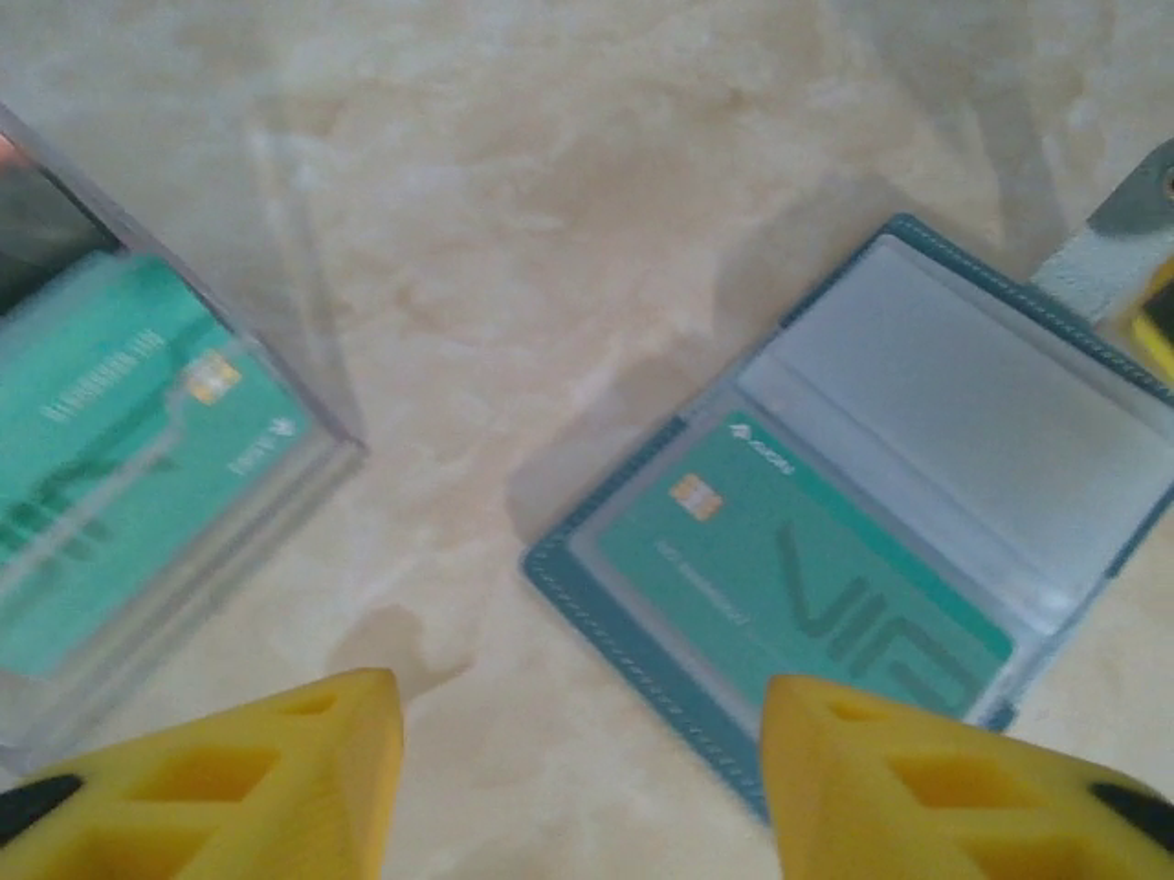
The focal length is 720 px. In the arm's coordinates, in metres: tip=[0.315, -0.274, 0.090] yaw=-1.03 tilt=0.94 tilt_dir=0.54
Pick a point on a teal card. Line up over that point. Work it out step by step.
Teal card: pixel (747, 550)
Where the gripper would land: (576, 756)
Gap right in the image: about 0.040 m
Gap up in the image: about 0.045 m
Image right, in the arm's axes = (cos(yaw), sin(yaw)) = (cos(-1.03), sin(-1.03)) = (0.515, -0.857)
Image up, in the arm's axes = (-sin(yaw), cos(yaw)) = (0.857, 0.515)
Move = gap right * image right + gap up * image up = 0.040 * (0.515, -0.857) + 0.045 * (0.857, 0.515) = (0.059, -0.011) m
Goal = tip + move = (0.315, -0.274) + (0.059, -0.011) = (0.374, -0.285) m
Distance to move = sqrt(0.059^2 + (-0.011)^2) = 0.060 m
Lined up before the move (within 0.02 m)? 0.060 >= 0.02, so no
